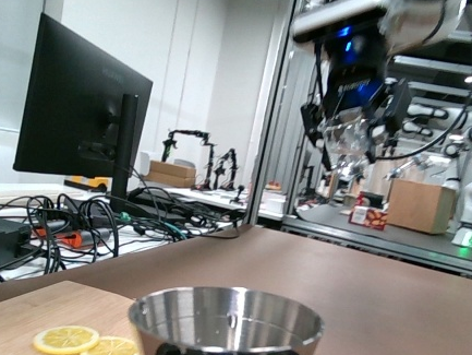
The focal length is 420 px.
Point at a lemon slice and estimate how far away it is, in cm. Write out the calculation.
Location: (63, 339)
Edge pixels: (34, 340), (98, 340)
Size in the image = 98 - 34 = 64 px
True size ~ 5.6 cm
Distance = focal length * true size / size in the image = 420 * 5.6 / 64 = 36.8 cm
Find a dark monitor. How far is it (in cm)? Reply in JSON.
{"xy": [87, 103], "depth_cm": 102.3}
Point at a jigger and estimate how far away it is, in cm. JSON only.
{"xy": [228, 350], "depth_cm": 8.4}
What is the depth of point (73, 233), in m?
0.807
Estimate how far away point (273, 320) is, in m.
0.123
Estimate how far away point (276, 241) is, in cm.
132.7
